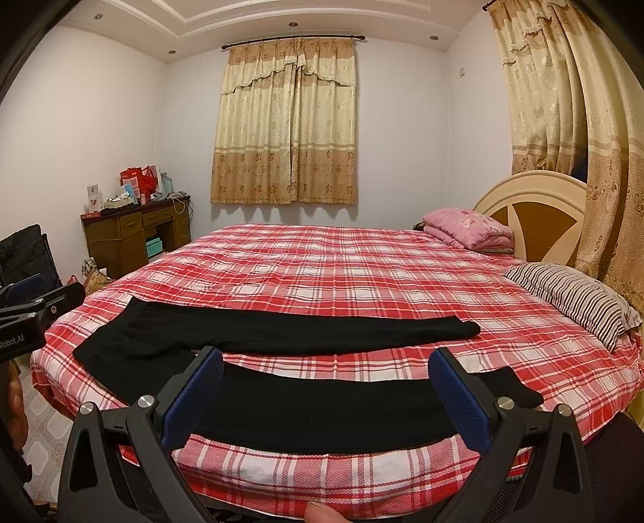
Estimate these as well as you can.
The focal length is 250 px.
> How far apart are the point at (164, 177) and the point at (412, 474) in real space, point to point?
306.6 cm
> am i right that the point at (412, 474) is further from camera than the point at (414, 347)
nope
> How far off is the point at (414, 347) from the point at (184, 131)?
304.2 cm
